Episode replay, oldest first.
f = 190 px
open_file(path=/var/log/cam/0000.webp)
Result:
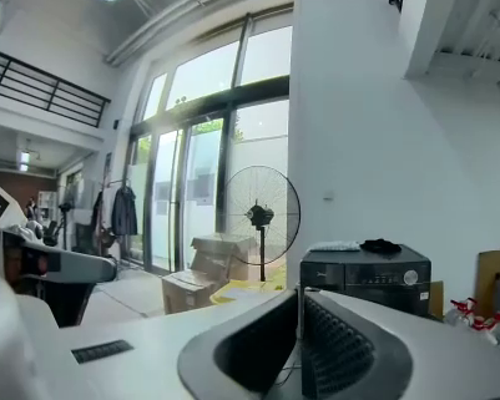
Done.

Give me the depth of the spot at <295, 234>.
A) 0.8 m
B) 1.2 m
B) 1.2 m
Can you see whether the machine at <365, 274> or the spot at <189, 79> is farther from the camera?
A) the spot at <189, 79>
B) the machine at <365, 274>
A) the spot at <189, 79>
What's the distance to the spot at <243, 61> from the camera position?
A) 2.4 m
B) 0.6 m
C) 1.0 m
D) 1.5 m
A) 2.4 m
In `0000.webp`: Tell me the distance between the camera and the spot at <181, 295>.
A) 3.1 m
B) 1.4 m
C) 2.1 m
B) 1.4 m
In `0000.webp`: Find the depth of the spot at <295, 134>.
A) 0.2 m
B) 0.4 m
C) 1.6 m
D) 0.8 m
C) 1.6 m
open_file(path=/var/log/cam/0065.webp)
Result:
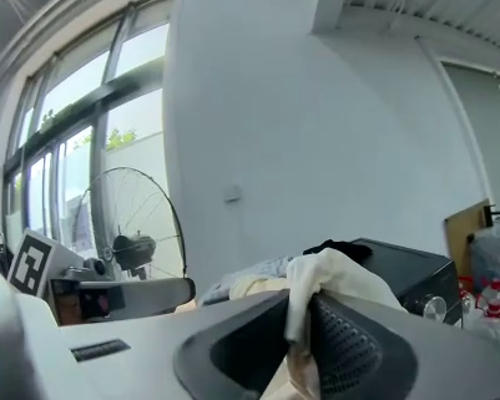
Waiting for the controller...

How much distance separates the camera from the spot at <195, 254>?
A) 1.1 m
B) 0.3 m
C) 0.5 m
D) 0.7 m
A) 1.1 m
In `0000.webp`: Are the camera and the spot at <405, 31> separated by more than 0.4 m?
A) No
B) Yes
B) Yes
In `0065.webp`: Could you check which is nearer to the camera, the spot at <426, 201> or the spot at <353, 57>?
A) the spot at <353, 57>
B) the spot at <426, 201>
B) the spot at <426, 201>
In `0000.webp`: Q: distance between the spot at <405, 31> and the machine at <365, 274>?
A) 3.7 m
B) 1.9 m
B) 1.9 m
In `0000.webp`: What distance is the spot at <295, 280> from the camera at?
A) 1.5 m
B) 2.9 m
A) 1.5 m
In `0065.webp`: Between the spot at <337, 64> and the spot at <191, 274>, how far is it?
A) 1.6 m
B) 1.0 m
A) 1.6 m
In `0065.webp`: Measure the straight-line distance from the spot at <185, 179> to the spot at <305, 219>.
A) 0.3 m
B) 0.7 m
B) 0.7 m
